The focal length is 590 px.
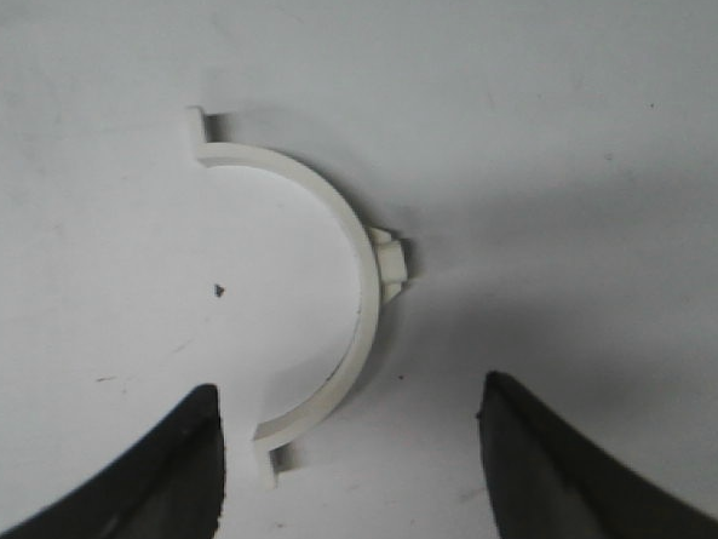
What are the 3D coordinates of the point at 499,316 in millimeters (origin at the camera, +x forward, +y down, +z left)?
(263, 21, -61)

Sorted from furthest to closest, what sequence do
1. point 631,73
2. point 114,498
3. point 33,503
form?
point 631,73 → point 33,503 → point 114,498

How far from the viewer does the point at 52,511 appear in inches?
2.88

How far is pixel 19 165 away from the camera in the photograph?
24.4 centimetres

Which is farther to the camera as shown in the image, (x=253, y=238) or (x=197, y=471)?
(x=253, y=238)

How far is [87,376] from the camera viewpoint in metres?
0.246

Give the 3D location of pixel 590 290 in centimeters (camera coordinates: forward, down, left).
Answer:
(26.7, 0.9, -10.2)

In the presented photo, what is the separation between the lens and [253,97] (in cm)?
25.2

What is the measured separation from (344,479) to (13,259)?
0.540ft

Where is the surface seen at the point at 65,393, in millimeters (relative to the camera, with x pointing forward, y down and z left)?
(246, 51, 120)

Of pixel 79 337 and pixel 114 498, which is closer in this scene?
pixel 114 498

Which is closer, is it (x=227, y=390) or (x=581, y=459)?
(x=581, y=459)

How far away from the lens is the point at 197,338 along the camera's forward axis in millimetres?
250

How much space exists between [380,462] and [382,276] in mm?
82

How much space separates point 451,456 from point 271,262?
114 millimetres

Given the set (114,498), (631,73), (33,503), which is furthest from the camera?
(631,73)

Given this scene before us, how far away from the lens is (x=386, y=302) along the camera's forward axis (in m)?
0.245

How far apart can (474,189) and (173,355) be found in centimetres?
14.7

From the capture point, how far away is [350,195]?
0.840ft

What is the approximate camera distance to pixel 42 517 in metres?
0.071

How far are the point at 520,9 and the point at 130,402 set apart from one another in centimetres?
23.8

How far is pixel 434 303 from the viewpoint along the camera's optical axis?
260mm

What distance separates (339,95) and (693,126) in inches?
6.26
